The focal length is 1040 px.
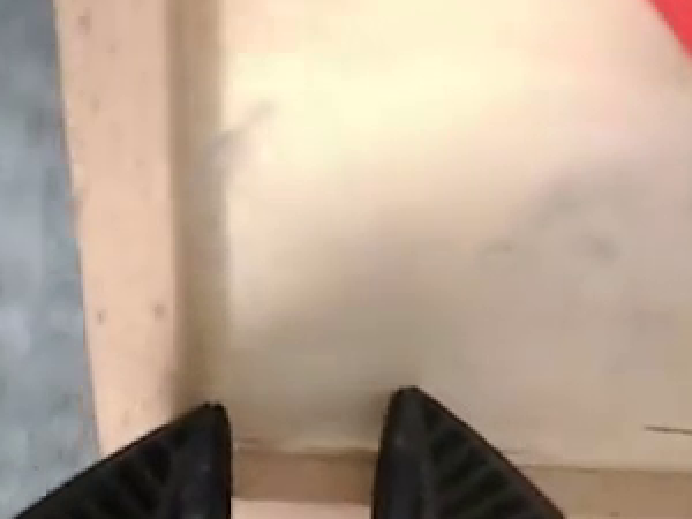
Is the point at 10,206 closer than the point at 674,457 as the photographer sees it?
Yes

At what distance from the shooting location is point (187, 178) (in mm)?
112

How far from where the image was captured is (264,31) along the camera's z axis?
106mm

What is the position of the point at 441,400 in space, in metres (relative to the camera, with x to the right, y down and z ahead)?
(0.012, 0.018, 0.132)

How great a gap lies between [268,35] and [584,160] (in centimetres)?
3.7

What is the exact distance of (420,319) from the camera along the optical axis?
0.413 ft

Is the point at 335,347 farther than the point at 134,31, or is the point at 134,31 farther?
the point at 335,347

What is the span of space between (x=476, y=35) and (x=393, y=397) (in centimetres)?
4.5

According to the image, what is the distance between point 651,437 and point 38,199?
0.081 m

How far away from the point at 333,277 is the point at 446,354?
18 mm

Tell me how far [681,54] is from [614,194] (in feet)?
0.054

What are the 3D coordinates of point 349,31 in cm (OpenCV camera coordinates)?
(0.0, -2.3, 10.7)

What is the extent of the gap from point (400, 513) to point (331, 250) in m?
0.030

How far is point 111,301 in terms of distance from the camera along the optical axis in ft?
0.368

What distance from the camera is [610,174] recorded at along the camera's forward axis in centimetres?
11.6

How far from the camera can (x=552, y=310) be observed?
12.5 centimetres

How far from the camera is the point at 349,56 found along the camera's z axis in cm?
10.9

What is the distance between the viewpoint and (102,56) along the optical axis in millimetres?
98

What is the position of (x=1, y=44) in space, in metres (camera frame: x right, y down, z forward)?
(-0.033, -0.021, 0.098)

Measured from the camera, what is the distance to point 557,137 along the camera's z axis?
0.114 meters

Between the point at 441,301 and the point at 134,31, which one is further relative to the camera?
the point at 441,301
